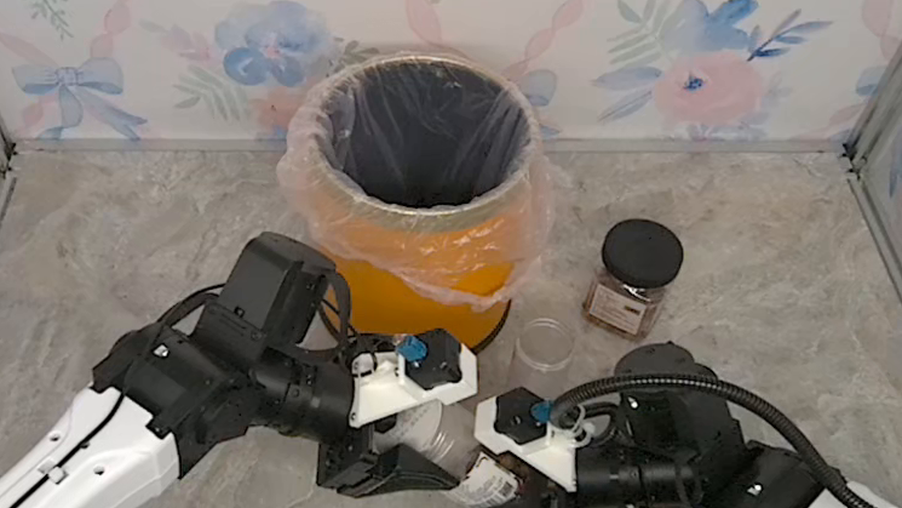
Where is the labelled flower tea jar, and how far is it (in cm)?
(642, 252), 99.2 cm
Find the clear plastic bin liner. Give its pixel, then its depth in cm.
(388, 161), 102.9 cm
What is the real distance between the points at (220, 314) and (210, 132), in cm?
69.4
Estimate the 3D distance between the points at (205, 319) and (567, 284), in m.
0.610
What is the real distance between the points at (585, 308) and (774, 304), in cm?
23.4
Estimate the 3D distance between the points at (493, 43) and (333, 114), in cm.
32.6
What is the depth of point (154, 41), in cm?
114.0
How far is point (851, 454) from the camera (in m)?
0.957
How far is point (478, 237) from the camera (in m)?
0.839
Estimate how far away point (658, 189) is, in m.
1.193
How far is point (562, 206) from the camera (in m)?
1.177
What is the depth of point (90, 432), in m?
0.502
